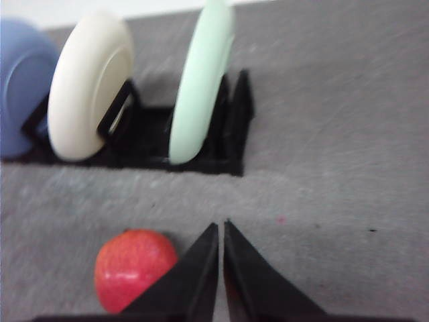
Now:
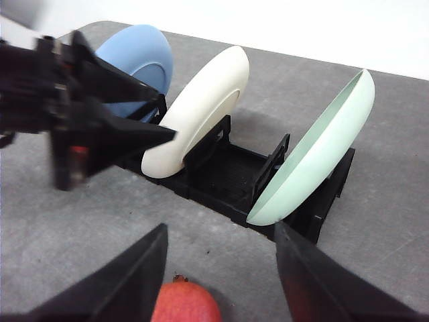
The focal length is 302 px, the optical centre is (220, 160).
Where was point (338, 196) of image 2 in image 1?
[253, 117]
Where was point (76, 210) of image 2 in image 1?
[17, 219]
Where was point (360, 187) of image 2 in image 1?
[269, 103]
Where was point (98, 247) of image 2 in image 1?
[50, 241]
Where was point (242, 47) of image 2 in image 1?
[134, 16]
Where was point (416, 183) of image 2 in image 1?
[313, 83]
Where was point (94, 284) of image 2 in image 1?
on the gripper
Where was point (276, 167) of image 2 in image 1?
hidden
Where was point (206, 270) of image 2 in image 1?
[156, 219]
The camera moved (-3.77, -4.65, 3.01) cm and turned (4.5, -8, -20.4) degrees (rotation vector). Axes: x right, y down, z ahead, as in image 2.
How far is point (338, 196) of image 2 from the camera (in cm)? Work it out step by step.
Match in image 1: (253, 117)
Lens distortion: small
Corrected for the turn = (253, 117) rotated by (-4.5, 8, 20.4) degrees = (305, 162)
Disparity in y = 162 - 196 = -34 px
Pixels from centre = 162 - 160 = 2 px
Depth = (focal length * move down - pixels from centre * move ahead) / disparity = (302 * (-4.65) - 2 * 3.01) / (-34) = (-1404.3 - 6.02) / (-34) = -1410.32 / (-34) = 41.5 cm
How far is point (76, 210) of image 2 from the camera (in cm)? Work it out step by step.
Match in image 1: (17, 219)
Lens distortion: small
Corrected for the turn = (17, 219) rotated by (-4.5, 8, 20.4) degrees = (60, 175)
Disparity in y = 175 - 210 = -35 px
Pixels from centre = 175 - 160 = 15 px
Depth = (focal length * move down - pixels from centre * move ahead) / disparity = (302 * (-4.65) - 15 * 3.01) / (-35) = (-1404.3 - 45.15) / (-35) = -1449.45 / (-35) = 41.4 cm
